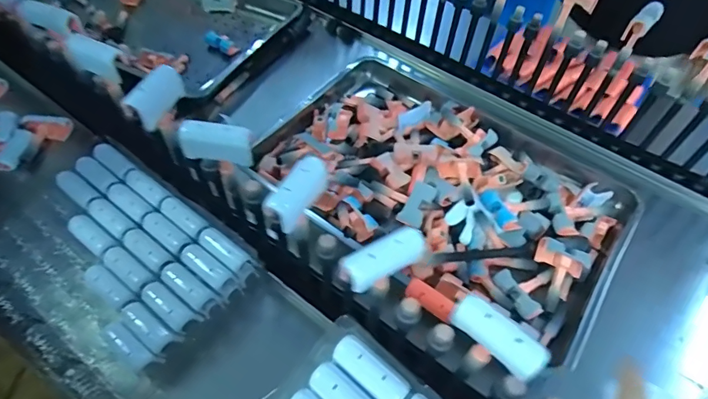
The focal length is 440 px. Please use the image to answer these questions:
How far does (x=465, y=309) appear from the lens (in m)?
0.36

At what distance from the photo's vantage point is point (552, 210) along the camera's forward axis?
726mm

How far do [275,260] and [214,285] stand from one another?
94mm

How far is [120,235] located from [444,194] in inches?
19.23

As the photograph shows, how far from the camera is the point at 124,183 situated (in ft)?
2.16

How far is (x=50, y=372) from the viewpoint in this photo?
0.52 m

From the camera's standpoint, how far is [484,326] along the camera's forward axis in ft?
1.17

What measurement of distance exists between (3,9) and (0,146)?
0.24 m

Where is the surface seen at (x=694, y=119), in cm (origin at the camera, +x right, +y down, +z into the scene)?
(55.9, -13.2, 72.4)

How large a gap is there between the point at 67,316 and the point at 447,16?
32.53 inches

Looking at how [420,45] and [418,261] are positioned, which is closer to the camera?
[418,261]

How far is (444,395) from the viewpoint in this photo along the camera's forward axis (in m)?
0.52

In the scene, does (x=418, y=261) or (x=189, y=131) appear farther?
(x=418, y=261)

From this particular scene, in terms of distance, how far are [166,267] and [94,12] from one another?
66.2 cm

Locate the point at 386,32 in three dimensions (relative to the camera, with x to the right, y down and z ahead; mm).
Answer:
(74, -380, 1006)

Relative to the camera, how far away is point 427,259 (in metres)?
0.66

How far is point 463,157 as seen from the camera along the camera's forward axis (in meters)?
0.77

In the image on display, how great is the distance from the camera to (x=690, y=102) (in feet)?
2.34

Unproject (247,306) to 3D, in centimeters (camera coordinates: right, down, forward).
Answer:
(-15.2, 15.3, 63.1)

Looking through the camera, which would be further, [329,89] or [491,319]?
[329,89]

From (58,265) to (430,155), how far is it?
0.57m

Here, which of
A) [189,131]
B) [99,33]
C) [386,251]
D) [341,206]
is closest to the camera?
[386,251]

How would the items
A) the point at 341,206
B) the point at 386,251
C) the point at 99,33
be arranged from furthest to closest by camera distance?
the point at 99,33
the point at 341,206
the point at 386,251
